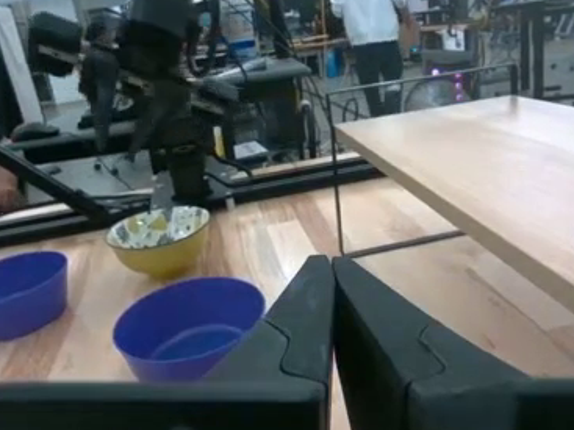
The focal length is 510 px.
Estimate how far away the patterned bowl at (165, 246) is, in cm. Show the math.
Physical span ≈ 10.0 cm
Edge pixels: (115, 251), (207, 237)
Span in pixels = √((207 − 115)² + (251 − 237)²) = 93 px
Distance from the camera = focal length × physical span / span in pixels = 510 × 10.0 / 93 = 54.8 cm
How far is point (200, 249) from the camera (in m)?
0.586
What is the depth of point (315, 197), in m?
0.757
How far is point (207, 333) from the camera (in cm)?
44.1
